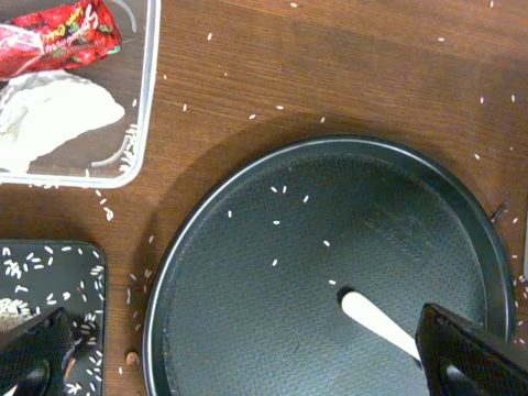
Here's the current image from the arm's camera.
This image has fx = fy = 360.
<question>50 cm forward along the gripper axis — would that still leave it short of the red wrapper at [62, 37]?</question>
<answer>nope</answer>
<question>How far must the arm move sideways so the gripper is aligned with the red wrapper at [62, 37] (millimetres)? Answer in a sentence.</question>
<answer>Laterally, the red wrapper at [62, 37] lies away from the gripper tips by 148 mm to the left.</answer>
